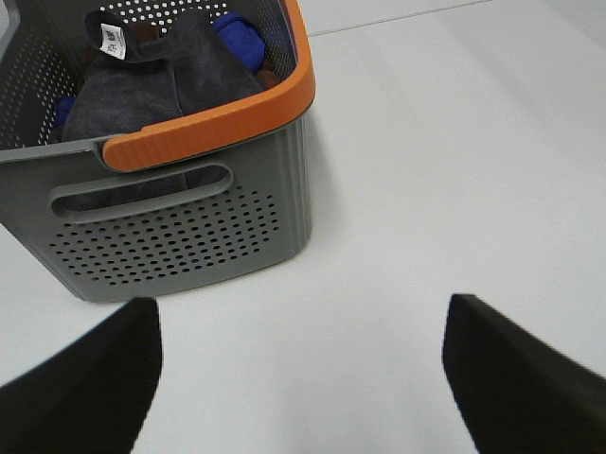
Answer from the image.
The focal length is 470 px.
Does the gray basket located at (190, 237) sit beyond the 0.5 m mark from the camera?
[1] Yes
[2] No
[2] No
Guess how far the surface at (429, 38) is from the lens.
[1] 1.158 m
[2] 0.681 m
[2] 0.681 m
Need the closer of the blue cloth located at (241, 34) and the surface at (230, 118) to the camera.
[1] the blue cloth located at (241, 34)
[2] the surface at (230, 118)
[2] the surface at (230, 118)
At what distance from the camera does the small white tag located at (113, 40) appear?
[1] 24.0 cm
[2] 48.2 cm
[2] 48.2 cm
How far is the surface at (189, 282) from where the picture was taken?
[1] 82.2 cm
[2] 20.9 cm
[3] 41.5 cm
[3] 41.5 cm
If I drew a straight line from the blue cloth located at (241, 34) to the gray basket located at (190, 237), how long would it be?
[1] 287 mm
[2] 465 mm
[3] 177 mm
[1] 287 mm
